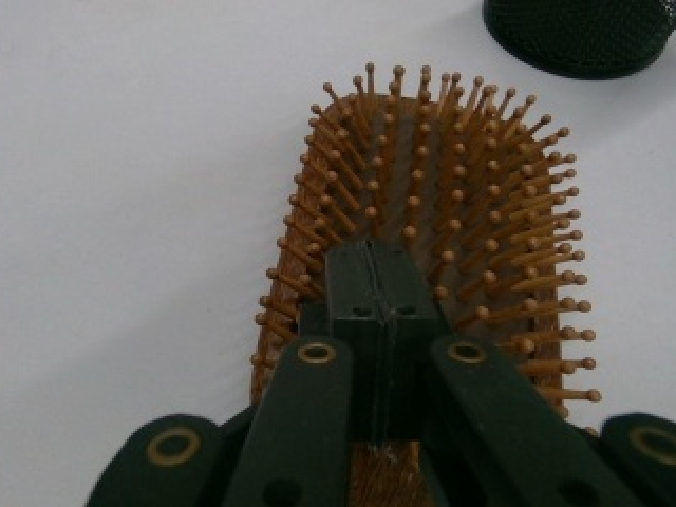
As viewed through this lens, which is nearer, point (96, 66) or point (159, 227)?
point (159, 227)

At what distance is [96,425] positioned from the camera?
126mm

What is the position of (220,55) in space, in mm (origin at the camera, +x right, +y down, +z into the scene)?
(-53, -89, 204)

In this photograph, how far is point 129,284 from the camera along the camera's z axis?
0.486 feet

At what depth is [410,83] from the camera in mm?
199

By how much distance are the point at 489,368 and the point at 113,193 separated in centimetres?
14.8

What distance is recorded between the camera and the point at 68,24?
21.2 centimetres

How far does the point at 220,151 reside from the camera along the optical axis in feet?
0.580

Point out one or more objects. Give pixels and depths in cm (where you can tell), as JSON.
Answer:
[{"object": "wooden paddle hairbrush", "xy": [459, 191], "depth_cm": 12.8}, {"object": "black mesh cup", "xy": [586, 36]}]

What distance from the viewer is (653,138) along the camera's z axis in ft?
0.616

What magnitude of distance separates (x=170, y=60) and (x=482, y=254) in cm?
16.5

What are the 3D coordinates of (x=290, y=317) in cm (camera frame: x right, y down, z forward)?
(-1.1, 1.5, 10.7)

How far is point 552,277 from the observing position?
10.8 centimetres

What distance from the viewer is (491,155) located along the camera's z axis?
0.461 feet

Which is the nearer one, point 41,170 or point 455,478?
point 455,478

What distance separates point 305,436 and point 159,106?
0.564 feet

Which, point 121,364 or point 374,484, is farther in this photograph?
point 121,364

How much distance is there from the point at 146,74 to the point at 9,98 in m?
0.058
